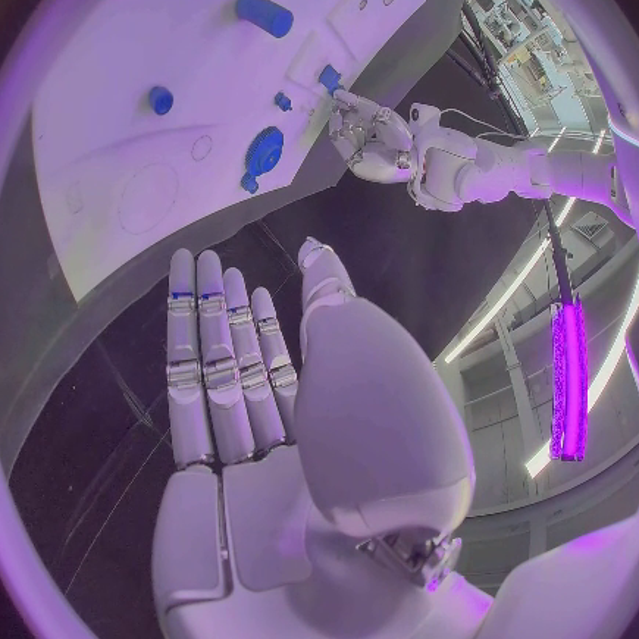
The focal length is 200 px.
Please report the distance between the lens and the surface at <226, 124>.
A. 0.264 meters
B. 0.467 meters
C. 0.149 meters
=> C. 0.149 meters
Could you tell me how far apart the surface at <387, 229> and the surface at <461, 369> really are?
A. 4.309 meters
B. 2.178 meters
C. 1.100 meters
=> B. 2.178 meters
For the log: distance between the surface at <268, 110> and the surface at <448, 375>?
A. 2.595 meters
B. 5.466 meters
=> A. 2.595 meters
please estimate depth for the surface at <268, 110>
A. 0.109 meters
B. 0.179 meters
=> B. 0.179 meters
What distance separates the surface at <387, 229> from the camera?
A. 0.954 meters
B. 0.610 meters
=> A. 0.954 meters
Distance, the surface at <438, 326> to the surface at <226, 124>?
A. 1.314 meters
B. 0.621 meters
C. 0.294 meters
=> A. 1.314 meters
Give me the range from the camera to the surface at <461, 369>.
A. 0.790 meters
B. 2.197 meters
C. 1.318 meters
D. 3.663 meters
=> B. 2.197 meters
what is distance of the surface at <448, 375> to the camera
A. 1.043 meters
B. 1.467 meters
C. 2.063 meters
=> C. 2.063 meters
